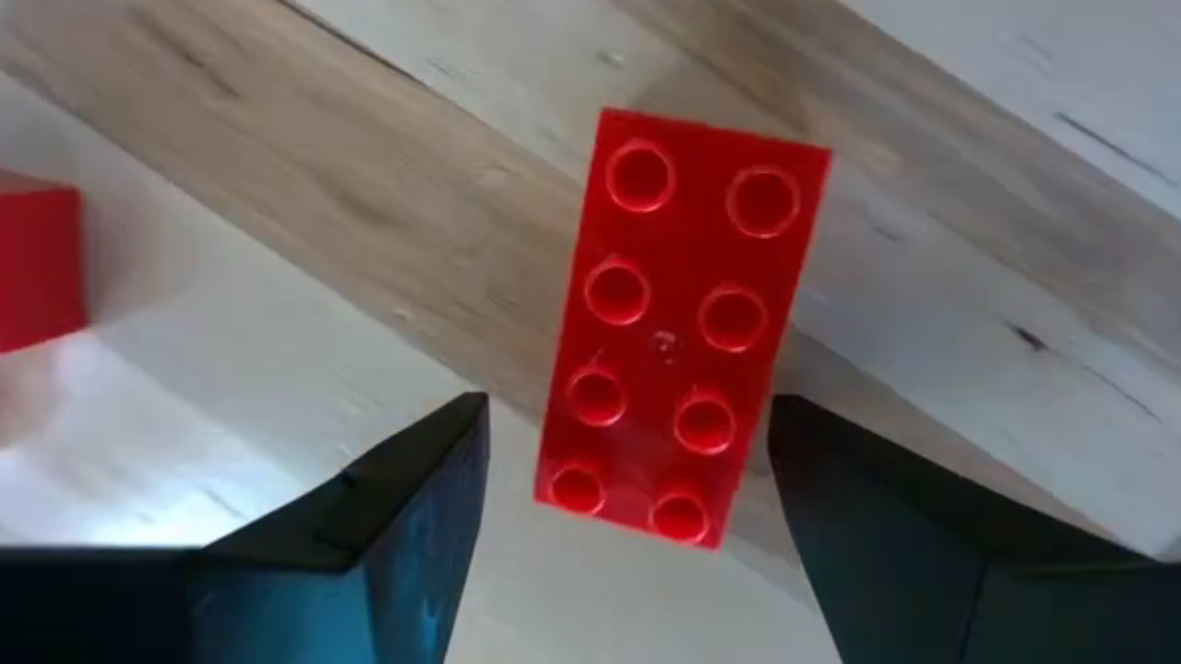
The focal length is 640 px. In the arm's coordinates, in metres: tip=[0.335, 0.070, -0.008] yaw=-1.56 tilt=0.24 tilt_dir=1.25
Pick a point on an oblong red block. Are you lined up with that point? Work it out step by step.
Oblong red block: pixel (683, 330)
Where the gripper would land: (643, 426)
Gap right in the picture ≈ 0.007 m
Gap up in the picture ≈ 0.021 m
Picture right, in the arm's axes = (cos(yaw), sin(yaw)) = (cos(-1.56), sin(-1.56)) = (0.011, -1.000)
Picture up, in the arm's axes = (-sin(yaw), cos(yaw)) = (1.000, 0.011)
Move = gap right · picture right + gap up · picture up = 0.007 · (0.011, -1.000) + 0.021 · (1.000, 0.011) = (0.021, -0.007) m
Target = tip + move = (0.335, 0.070) + (0.021, -0.007) = (0.356, 0.063) m
Distance to move = √(0.021² + (-0.007)²) = 0.022 m
Lined up (within 0.02 m)? 0.022 ≥ 0.02, so no
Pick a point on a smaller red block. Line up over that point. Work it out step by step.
Smaller red block: pixel (12, 266)
Where the gripper would land: (643, 426)
Gap right in the picture ≈ -0.124 m
Gap up in the picture ≈ 0.024 m
Picture right, in the arm's axes = (cos(yaw), sin(yaw)) = (cos(-1.56), sin(-1.56)) = (0.011, -1.000)
Picture up, in the arm's axes = (-sin(yaw), cos(yaw)) = (1.000, 0.011)
Move = gap right · picture right + gap up · picture up = -0.124 · (0.011, -1.000) + 0.024 · (1.000, 0.011) = (0.023, 0.124) m
Target = tip + move = (0.335, 0.070) + (0.023, 0.124) = (0.358, 0.194) m
Distance to move = √(0.023² + 0.124²) = 0.126 m
Lined up before moving (within 0.02 m)? 0.126 ≥ 0.02, so no
